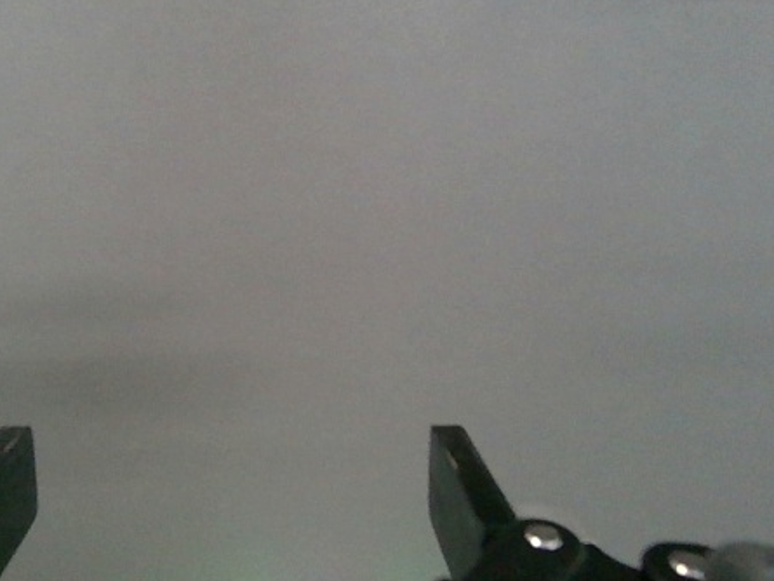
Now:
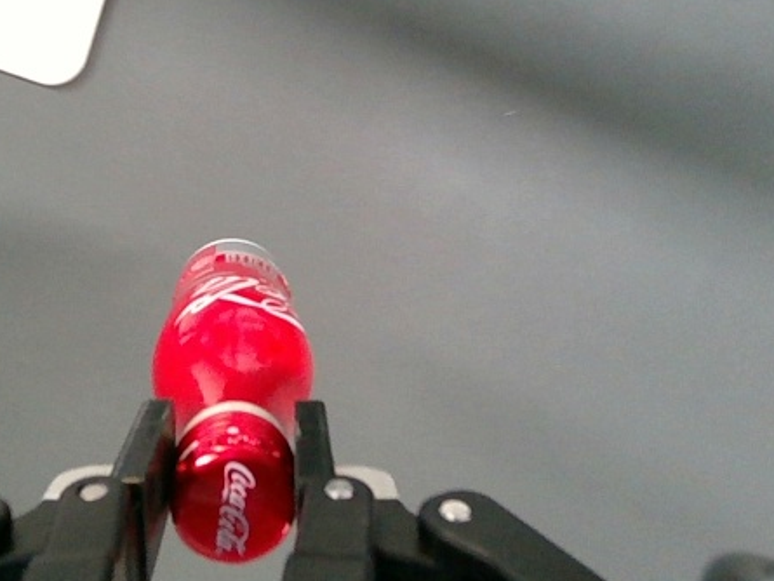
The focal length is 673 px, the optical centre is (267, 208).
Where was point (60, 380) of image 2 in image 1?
[19, 311]
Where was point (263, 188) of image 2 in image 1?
[133, 13]
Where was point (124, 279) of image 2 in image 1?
[33, 177]
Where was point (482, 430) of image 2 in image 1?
[493, 180]
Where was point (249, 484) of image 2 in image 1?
moved
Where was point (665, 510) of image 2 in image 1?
[738, 185]
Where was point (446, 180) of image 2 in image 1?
out of view
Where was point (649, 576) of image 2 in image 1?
[747, 265]
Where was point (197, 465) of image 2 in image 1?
moved
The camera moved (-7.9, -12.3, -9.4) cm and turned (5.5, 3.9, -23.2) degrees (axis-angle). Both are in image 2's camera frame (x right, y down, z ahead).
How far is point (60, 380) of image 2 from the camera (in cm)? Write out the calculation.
Same point in image 1: (19, 311)
Lens distortion: small
Without the rotation = (19, 311) rotated by (-5.5, -3.9, 23.2) degrees = (-72, 260)
Parallax in x = -72 - 60 = -132 px
Pixels from centre = -72 - 267 = -339 px
Depth = (focal length · move right - pixels from centre · move ahead) / parallax = (673 · (-7.9) - (-339) · (-9.4)) / (-132) = (-5316.7 - 3186.6) / (-132) = -8503.3 / (-132) = 64.4 cm
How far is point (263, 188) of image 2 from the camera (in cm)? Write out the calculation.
Same point in image 1: (133, 13)
Lens distortion: small
Without the rotation = (133, 13) rotated by (-5.5, -3.9, 23.2) degrees = (164, 33)
Parallax in y = 33 - 188 = -155 px
Pixels from centre = 33 - 208 = -175 px
Depth = (focal length · move down - pixels from centre · move ahead) / parallax = (673 · (-12.3) - (-175) · (-9.4)) / (-155) = (-8277.9 - 1645) / (-155) = -9922.9 / (-155) = 64.0 cm
